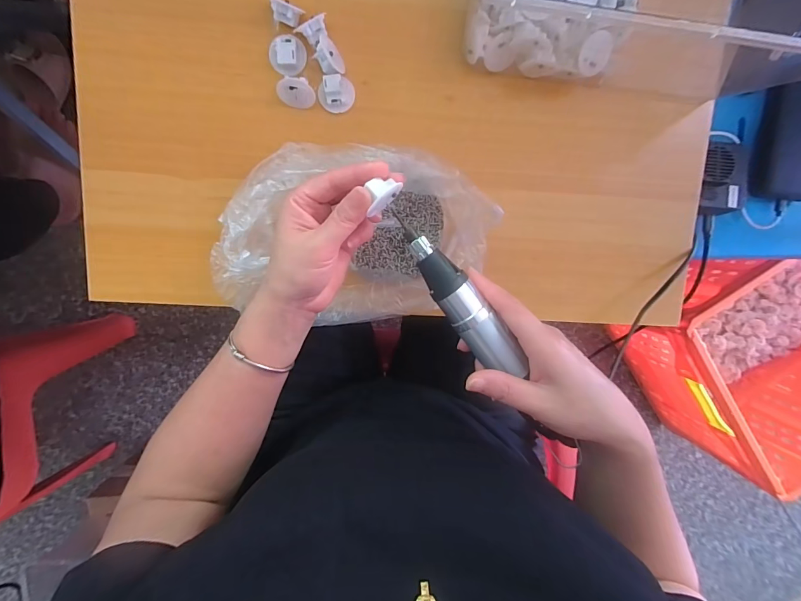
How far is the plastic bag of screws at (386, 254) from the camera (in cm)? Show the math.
Edge pixels: (221, 212), (501, 219)
Actual span ~ 25.3 cm
Apparent span = sqrt((501 - 221)**2 + (219 - 212)**2) = 280 px
Focal length ~ 390 px
Depth = focal length * actual span / apparent span = 390 * 25.3 / 280 = 35.2 cm
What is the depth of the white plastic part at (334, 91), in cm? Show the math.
Edge pixels: (336, 73), (336, 114)
Actual span ~ 3.6 cm
Apparent span = 114 - 73 = 41 px
Depth = focal length * actual span / apparent span = 390 * 3.6 / 41 = 34.2 cm
